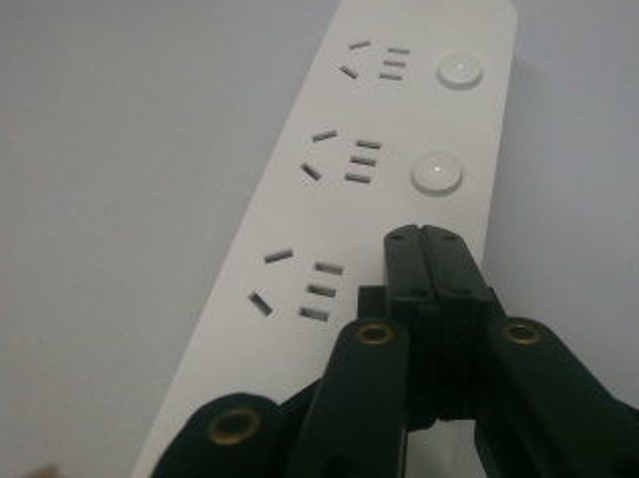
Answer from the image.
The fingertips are 33 mm off the table.
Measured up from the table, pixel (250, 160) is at 0 mm.
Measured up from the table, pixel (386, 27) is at 30 mm.
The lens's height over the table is 135 mm.
